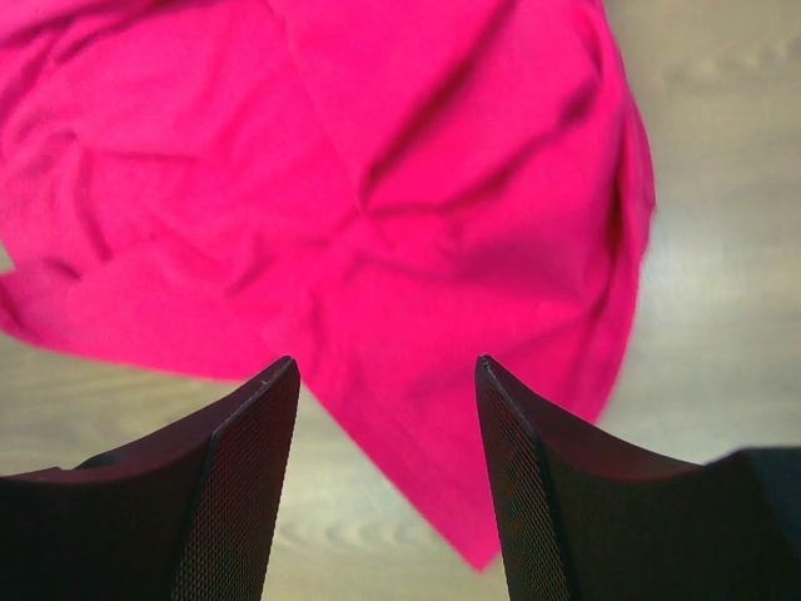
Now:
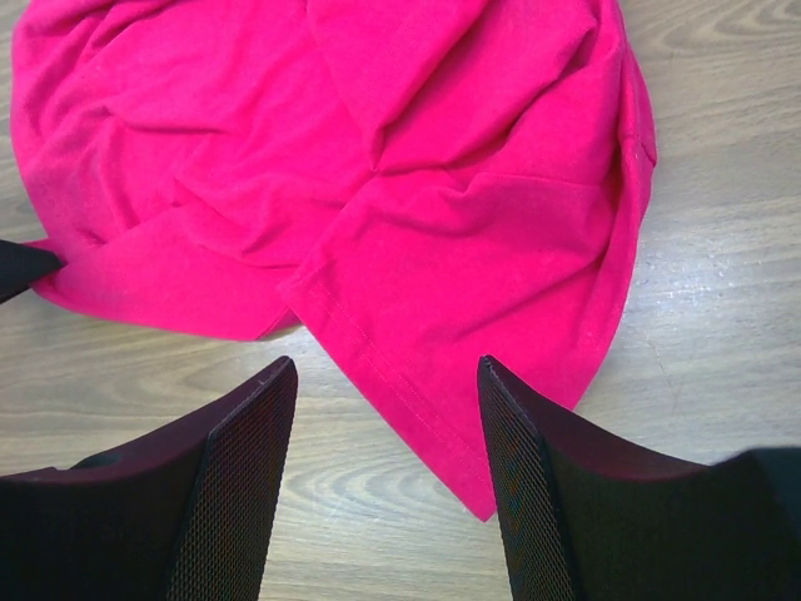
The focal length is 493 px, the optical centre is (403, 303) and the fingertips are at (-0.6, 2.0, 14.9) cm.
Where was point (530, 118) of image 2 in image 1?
[527, 166]
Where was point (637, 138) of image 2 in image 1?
[638, 189]
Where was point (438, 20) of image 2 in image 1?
[430, 58]
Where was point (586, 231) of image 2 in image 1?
[584, 280]
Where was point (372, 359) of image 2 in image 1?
[363, 405]
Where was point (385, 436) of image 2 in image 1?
[377, 485]
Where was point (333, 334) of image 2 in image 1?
[322, 379]
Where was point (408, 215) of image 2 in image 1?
[399, 260]
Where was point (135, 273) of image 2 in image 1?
[111, 310]
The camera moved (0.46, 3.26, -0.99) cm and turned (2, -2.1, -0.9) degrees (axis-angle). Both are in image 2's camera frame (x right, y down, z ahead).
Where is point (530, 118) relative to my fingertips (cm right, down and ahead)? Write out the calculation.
Match in image 1: (527, 166)
Lens distortion: small
Without the rotation = (527, 166) rotated by (-2, 2.1, 0.9) degrees = (547, 185)
Shift in y = 185 − 118 = 67 px
Pixels from centre = 185 − 303 = -118 px
Depth = (focal length × move down − pixels from centre × move ahead) ÷ shift = (493 × 3.26 − (-118) × (-0.99)) ÷ 67 = (1607.18 − 116.82) ÷ 67 = 1490.36 ÷ 67 = 22.2 cm
Right of the camera = (x − centre x) × depth ÷ focal length = (530 − 403) × 22.2 ÷ 493 = 5.7 cm
Down from the camera = (y − centre y) × depth ÷ focal length = (118 − 303) × 22.2 ÷ 493 = -8.3 cm
From the fingertips = (right, down, depth) − fingertips = (5.7, -8.3, 22.2) − (-0.6, 2.0, 14.9) = (6.3, -10.3, 7.3) cm
Is that point where the fingertips would close? no
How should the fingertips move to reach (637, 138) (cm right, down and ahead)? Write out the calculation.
Match in image 1: (638, 189)
Lens distortion: small
Without the rotation = (638, 189) rotated by (-2, 2.1, 0.9) degrees = (660, 209)
Shift in y = 209 − 138 = 71 px
Pixels from centre = 209 − 303 = -94 px
Depth = (focal length × move down − pixels from centre × move ahead) ÷ shift = (493 × 3.26 − (-94) × (-0.99)) ÷ 71 = (1607.18 − 93.06) ÷ 71 = 1514.12 ÷ 71 = 21.3 cm
Right of the camera = (x − centre x) × depth ÷ focal length = (637 − 403) × 21.3 ÷ 493 = 10.1 cm
Down from the camera = (y − centre y) × depth ÷ focal length = (138 − 303) × 21.3 ÷ 493 = -7.1 cm
From the fingertips = (right, down, depth) − fingertips = (10.1, -7.1, 21.3) − (-0.6, 2.0, 14.9) = (10.7, -9.1, 6.4) cm
Is that point where the fingertips would close? no
